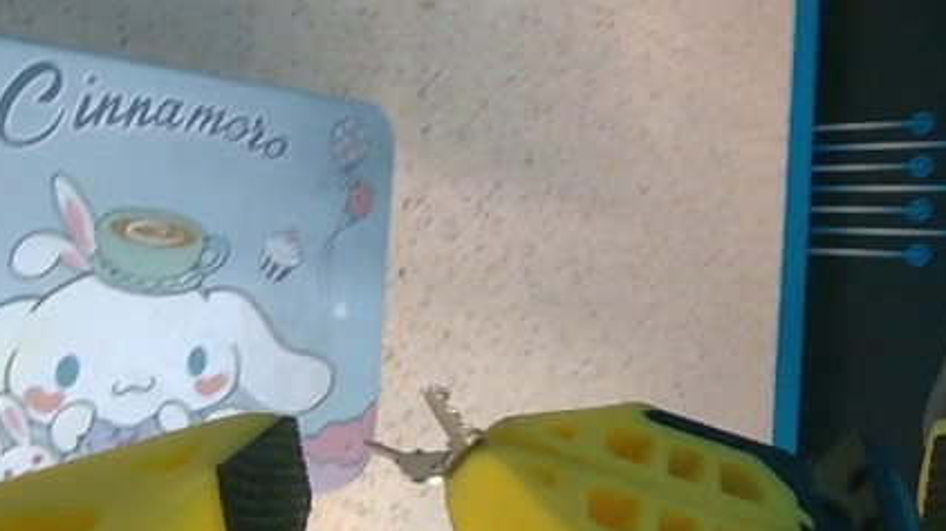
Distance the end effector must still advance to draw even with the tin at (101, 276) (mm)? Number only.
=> 118
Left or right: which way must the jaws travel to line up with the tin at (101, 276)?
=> left
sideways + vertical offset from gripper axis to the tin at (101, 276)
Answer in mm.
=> left: 134, then down: 64
